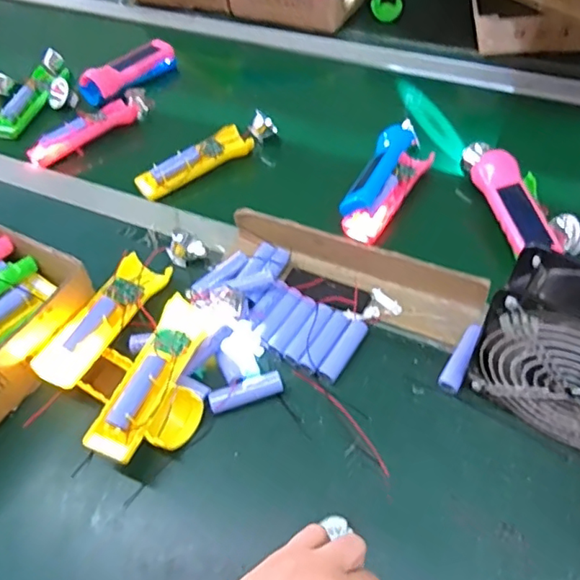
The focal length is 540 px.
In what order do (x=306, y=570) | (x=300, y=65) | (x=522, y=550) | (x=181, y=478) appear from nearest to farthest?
(x=306, y=570) < (x=522, y=550) < (x=181, y=478) < (x=300, y=65)

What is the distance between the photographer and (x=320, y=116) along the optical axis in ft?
3.64

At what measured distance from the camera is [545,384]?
1.325 ft

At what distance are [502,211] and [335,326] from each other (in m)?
0.23

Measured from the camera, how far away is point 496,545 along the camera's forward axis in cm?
41.0

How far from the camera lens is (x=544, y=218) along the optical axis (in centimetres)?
57.3

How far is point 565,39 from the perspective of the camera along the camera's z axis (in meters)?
0.78

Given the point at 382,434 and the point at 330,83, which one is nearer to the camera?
the point at 382,434

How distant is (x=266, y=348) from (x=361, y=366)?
0.09 metres

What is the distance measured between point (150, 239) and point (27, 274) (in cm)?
13.7

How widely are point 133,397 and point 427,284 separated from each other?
0.29 m

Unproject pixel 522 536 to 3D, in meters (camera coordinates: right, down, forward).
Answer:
(0.175, 0.185, 0.412)

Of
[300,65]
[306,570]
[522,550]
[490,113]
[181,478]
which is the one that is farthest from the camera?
[300,65]

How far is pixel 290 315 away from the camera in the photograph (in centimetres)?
53.4

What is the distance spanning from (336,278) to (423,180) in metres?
0.22

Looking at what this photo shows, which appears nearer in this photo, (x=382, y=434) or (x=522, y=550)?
(x=522, y=550)

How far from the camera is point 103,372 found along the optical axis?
21.35 inches

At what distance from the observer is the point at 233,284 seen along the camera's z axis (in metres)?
0.54

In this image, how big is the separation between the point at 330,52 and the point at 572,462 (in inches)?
28.72

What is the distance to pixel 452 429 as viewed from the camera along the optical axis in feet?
1.53

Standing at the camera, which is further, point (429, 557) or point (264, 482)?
point (264, 482)

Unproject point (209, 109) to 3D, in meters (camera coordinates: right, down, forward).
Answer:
(-0.173, -0.389, 1.155)

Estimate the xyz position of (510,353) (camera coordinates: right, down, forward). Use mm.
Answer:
(167, 48, 408)
